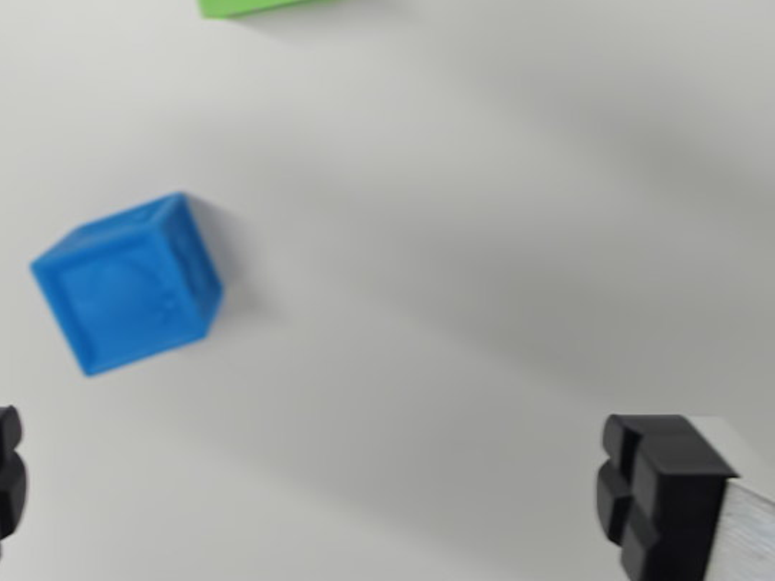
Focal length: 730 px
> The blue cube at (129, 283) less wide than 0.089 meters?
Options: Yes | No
Yes
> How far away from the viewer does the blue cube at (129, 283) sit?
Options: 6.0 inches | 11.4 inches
11.4 inches
